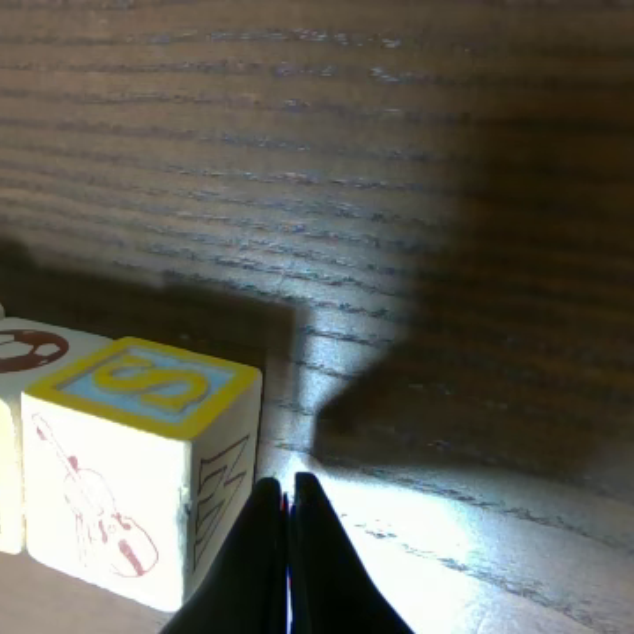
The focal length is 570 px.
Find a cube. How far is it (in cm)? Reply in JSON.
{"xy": [143, 414], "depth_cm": 8.3}
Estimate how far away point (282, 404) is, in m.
0.10
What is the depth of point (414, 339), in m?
0.09
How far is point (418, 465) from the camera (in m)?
0.10
